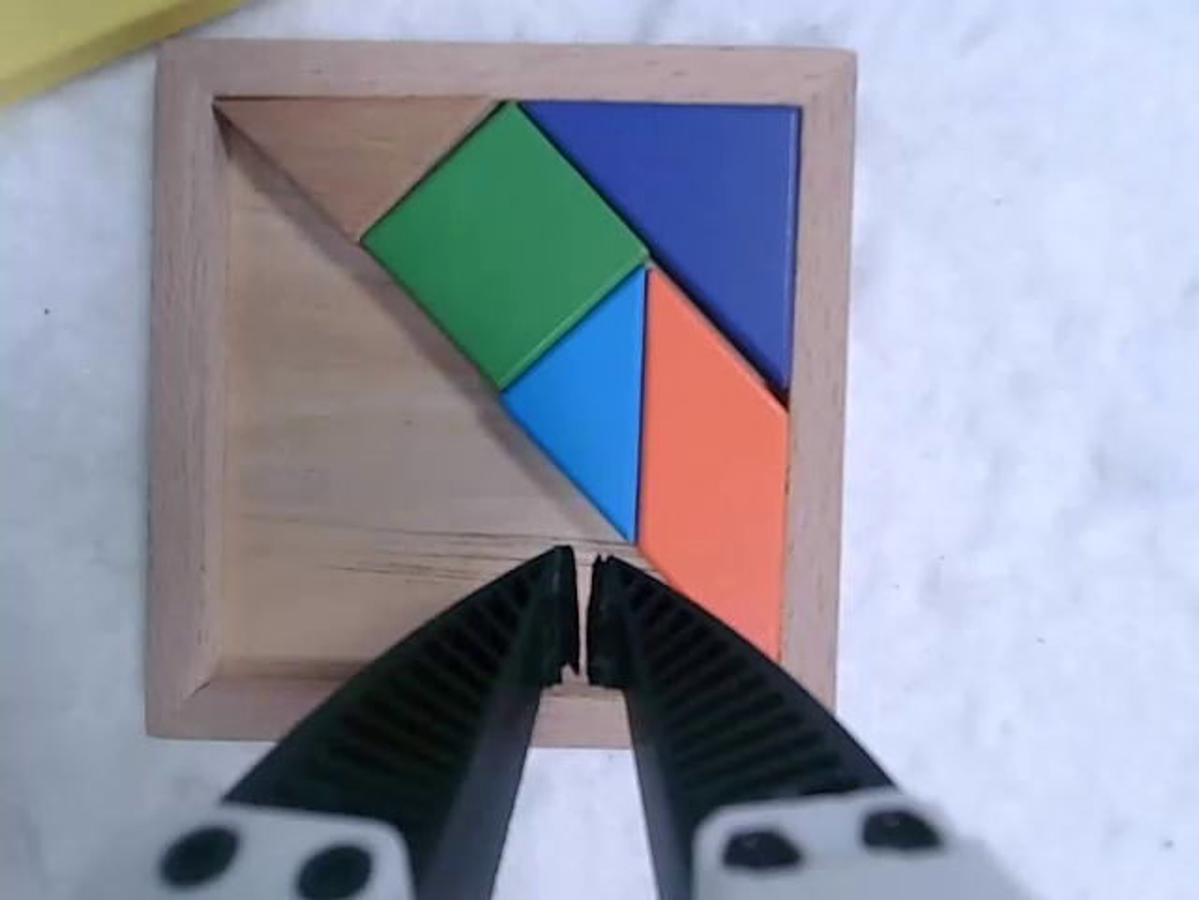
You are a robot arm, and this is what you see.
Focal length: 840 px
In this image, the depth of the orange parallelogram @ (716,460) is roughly 14.2 centimeters.
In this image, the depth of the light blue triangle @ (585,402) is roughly 14.1 centimeters.
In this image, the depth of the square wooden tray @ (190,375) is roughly 14.7 centimeters.
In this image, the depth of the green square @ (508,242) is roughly 14.1 centimeters.
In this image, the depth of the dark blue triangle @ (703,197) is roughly 14.1 centimeters.
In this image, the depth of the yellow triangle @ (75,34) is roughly 14.2 centimeters.
